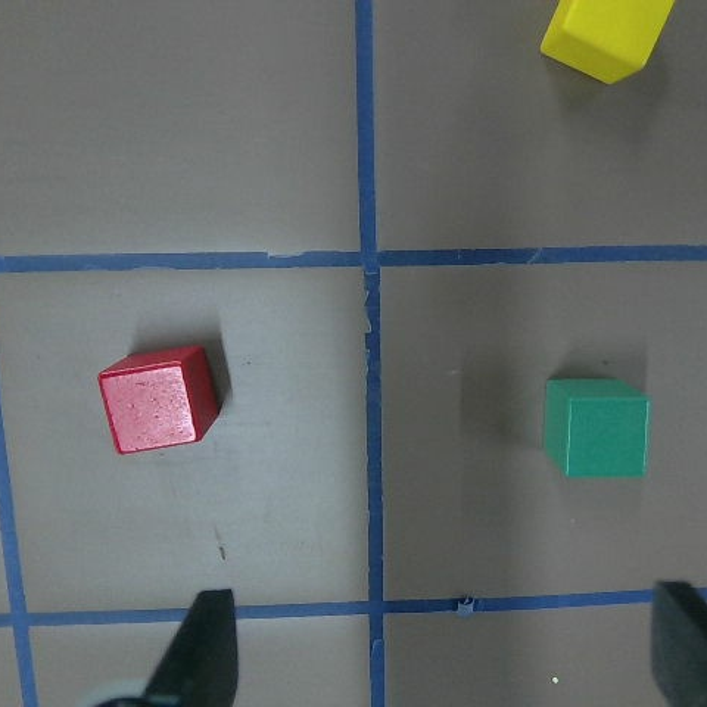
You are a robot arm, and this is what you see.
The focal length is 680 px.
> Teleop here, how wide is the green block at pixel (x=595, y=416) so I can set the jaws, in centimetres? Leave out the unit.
6.2
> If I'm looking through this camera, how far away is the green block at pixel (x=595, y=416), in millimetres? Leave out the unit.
399
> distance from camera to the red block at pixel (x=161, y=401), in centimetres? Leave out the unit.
38.3
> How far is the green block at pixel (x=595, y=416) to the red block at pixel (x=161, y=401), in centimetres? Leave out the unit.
24.9
